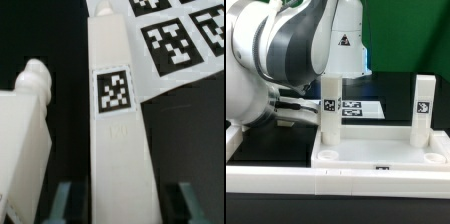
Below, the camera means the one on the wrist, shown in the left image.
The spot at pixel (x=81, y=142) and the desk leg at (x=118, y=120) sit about 42 mm from each other.
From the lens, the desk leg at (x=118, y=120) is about 91 mm away.
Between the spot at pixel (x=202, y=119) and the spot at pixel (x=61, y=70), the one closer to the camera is the spot at pixel (x=202, y=119).
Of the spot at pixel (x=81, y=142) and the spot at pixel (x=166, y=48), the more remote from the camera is the spot at pixel (x=166, y=48).
